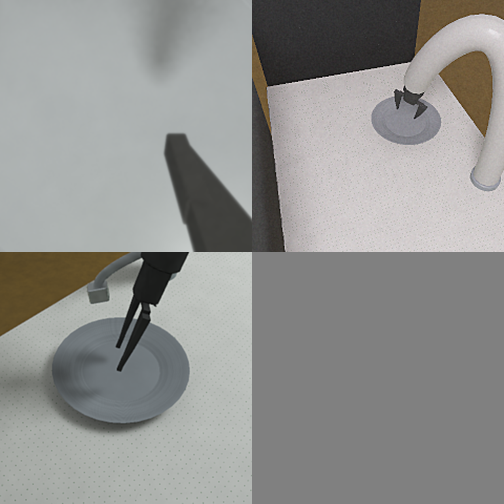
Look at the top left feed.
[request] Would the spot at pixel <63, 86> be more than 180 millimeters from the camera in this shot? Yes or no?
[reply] No
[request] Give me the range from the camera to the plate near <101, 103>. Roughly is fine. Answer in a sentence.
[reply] The camera sees the plate near <101, 103> at a depth of 140 millimeters.
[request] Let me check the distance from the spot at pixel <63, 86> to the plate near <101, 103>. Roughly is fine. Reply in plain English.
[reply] Straight-line distance, the spot at pixel <63, 86> to the plate near <101, 103>: 17 millimeters.
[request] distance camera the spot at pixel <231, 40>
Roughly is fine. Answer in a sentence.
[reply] The depth at the spot at pixel <231, 40> is 129 millimeters.
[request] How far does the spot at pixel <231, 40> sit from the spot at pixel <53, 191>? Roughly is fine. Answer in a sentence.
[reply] The spot at pixel <53, 191> and the spot at pixel <231, 40> sit about 93 millimeters from each other.
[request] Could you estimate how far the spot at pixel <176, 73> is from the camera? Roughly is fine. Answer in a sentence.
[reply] Seen from the camera, the spot at pixel <176, 73> lies at a depth of 134 millimeters.
